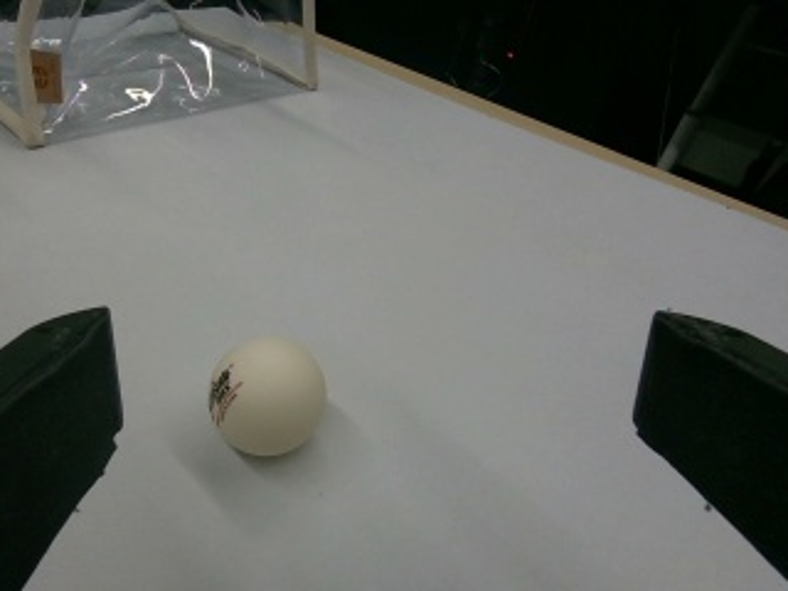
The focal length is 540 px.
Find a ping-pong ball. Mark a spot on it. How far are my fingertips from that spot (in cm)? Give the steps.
Where the fingertips would meet: pixel (374, 326), depth ≈ 11.2 cm
Ping-pong ball: pixel (269, 380), depth ≈ 16.7 cm
Ahead = object depth - fingertip depth = 16.7 - 11.2 = 5.5 cm
Right of the fingertips ≈ -2.8 cm
Down from the fingertips ≈ 2.0 cm
Distance = √(ahead² + right² + down²) = √(5.5² + (-2.8)² + 2.0²) = 6.5 cm
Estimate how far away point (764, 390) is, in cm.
6.7
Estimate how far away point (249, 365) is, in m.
0.17
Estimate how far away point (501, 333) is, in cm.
25.2
